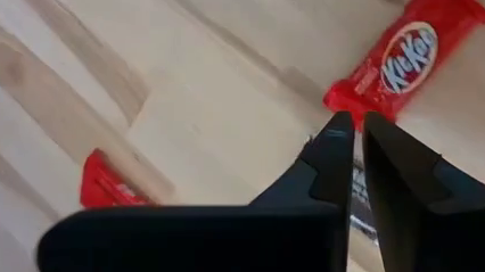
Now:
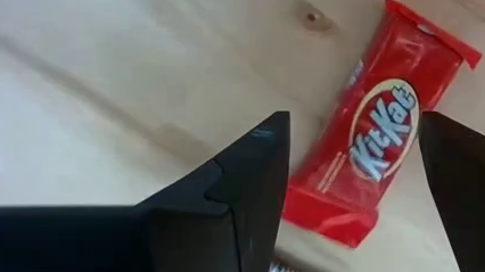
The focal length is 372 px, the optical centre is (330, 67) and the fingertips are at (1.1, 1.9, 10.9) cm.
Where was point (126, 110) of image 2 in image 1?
[266, 58]
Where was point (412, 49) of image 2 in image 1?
[438, 1]
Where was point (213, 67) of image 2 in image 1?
[317, 27]
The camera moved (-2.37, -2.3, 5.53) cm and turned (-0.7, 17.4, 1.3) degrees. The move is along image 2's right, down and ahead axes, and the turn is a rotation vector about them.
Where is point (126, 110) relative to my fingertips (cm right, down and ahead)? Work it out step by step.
Same point in image 1: (266, 58)
Lens distortion: small
With the camera's turn undone = (266, 58) rotated by (0.7, -17.4, -1.3) degrees = (139, 55)
Shift in y = 55 - 110 = -55 px
Pixels from centre = 55 - 67 = -12 px
Depth = (focal length · move down - pixels from centre · move ahead) / shift = (372 · (-2.3) - (-12) · 5.53) / (-55) = (-855.6 - (-66.36)) / (-55) = -789.24 / (-55) = 14.3 cm
Right of the camera = (x - centre x) · depth / focal length = (126 - 330) · 14.3 / 372 = -7.8 cm
Down from the camera = (y - centre y) · depth / focal length = (110 - 67) · 14.3 / 372 = 1.7 cm
Offset = (right, down, depth) - fingertips = (-7.8, 1.7, 14.3) - (1.1, 1.9, 10.9) = (-8.9, -0.2, 3.4) cm
Between the fingers? no
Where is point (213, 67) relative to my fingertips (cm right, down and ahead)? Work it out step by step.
Same point in image 1: (317, 27)
Lens distortion: small
With the camera's turn undone = (317, 27) rotated by (0.7, -17.4, -1.3) degrees = (198, 21)
Shift in y = 21 - 67 = -46 px
Pixels from centre = 21 - 67 = -46 px
Depth = (focal length · move down - pixels from centre · move ahead) / shift = (372 · (-2.3) - (-46) · 5.53) / (-46) = (-855.6 - (-254.38)) / (-46) = -601.22 / (-46) = 13.1 cm
Right of the camera = (x - centre x) · depth / focal length = (213 - 330) · 13.1 / 372 = -4.1 cm
Down from the camera = (y - centre y) · depth / focal length = (67 - 67) · 13.1 / 372 = 0.0 cm
Offset = (right, down, depth) - fingertips = (-4.1, 0.0, 13.1) - (1.1, 1.9, 10.9) = (-5.2, -1.9, 2.2) cm
Between the fingers? no
